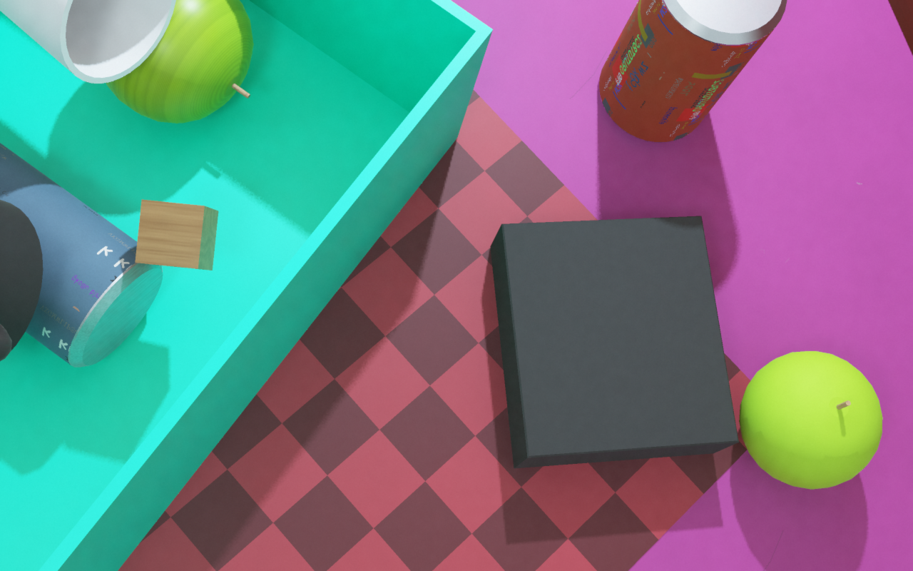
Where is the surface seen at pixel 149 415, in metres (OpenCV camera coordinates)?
(-0.155, 0.065, 0.568)

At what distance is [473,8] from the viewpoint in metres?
0.668

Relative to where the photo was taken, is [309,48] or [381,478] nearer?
[381,478]

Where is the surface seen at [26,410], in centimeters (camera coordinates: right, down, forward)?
(-21.4, 6.2, 56.1)

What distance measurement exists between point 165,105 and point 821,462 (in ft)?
1.215

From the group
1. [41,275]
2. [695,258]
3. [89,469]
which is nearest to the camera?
[41,275]

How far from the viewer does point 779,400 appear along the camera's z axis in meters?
0.561

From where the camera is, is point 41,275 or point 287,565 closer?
point 41,275

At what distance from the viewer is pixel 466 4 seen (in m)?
0.668

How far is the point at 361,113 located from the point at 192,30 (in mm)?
116

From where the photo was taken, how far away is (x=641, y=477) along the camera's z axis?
1.957ft

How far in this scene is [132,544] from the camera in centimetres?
53.8

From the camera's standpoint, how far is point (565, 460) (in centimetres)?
57.7

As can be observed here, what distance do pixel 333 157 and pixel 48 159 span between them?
151mm

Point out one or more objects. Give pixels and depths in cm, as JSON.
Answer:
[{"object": "box", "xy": [610, 341], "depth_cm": 57.7}, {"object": "cube", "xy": [177, 235], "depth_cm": 51.3}]

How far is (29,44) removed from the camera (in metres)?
0.619

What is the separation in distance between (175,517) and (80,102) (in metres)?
0.231

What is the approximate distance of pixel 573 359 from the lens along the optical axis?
57.1 centimetres
